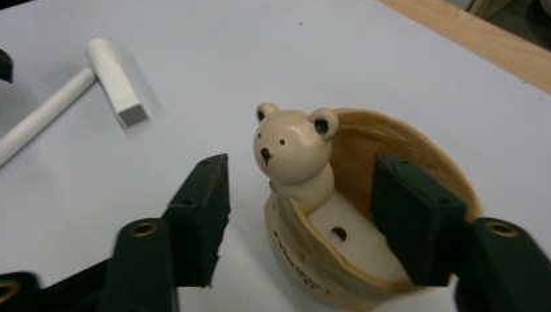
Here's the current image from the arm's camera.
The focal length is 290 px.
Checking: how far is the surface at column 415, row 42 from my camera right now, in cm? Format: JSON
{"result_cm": 27.7}

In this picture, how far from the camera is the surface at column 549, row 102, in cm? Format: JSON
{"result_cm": 23.3}

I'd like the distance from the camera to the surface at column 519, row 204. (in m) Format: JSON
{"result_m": 0.187}

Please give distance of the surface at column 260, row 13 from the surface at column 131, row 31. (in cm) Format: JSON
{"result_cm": 13.4}

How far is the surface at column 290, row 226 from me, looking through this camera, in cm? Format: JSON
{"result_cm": 11.4}

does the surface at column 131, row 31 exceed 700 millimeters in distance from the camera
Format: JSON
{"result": false}

